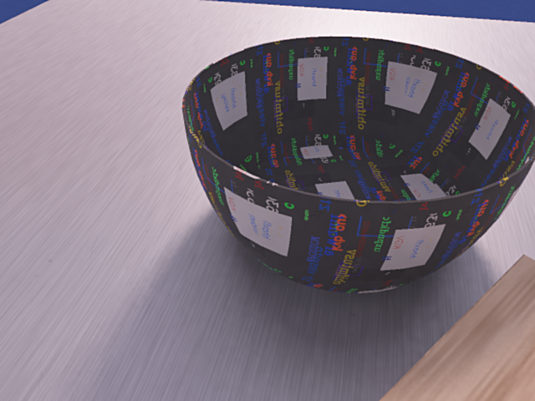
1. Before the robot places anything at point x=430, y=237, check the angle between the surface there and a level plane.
approximately 84 deg
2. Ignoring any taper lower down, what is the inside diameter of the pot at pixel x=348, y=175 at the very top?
approximately 17.4 cm
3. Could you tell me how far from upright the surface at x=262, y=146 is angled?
approximately 29 deg
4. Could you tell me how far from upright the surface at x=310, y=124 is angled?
approximately 25 deg
